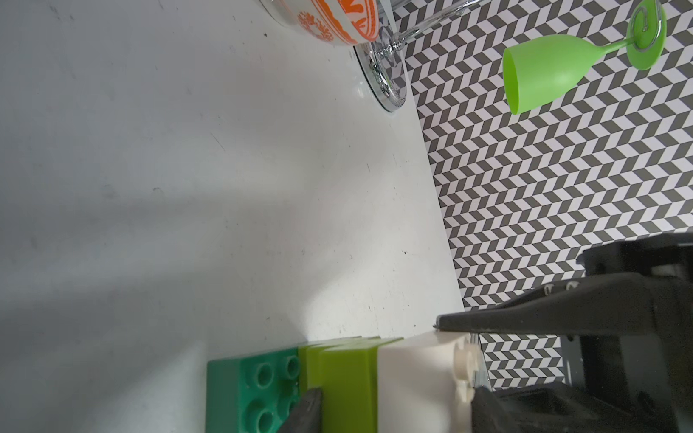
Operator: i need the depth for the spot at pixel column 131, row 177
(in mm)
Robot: around 118mm
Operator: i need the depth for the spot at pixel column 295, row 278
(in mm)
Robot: around 179mm
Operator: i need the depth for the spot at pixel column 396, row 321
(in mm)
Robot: around 290mm
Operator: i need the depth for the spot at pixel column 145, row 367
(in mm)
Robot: around 106mm
